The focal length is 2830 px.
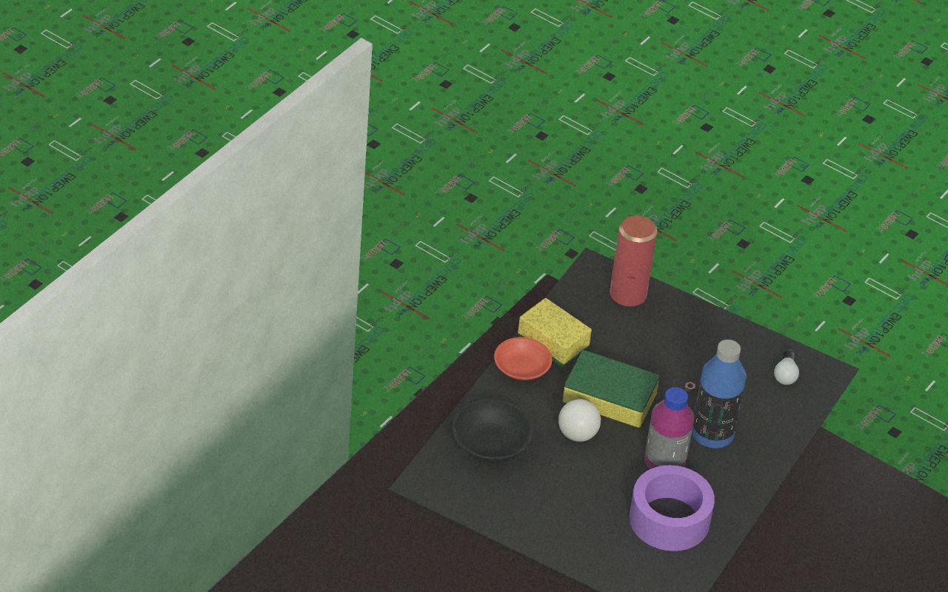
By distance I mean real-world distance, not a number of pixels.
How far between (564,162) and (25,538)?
1.778m

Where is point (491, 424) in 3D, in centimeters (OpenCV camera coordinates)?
(2.3, 17.3, 379.7)

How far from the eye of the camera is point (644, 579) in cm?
363.3

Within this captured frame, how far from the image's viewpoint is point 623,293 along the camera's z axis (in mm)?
3961

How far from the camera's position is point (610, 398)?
3.804 metres

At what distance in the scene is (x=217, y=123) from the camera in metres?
5.331

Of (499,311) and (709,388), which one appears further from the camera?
(499,311)

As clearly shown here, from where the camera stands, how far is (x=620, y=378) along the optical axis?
3.832 m

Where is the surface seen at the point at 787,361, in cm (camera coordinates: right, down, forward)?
(43.1, 9.0, 388.2)

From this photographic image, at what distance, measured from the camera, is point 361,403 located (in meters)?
4.850

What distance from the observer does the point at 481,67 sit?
18.046 ft

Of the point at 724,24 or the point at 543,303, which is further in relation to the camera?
the point at 724,24

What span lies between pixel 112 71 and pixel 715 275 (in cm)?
123.2

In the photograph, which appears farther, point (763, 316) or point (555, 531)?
point (763, 316)

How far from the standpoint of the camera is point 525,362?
3.886 meters

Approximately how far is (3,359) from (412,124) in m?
1.910

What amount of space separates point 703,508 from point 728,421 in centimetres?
15.7
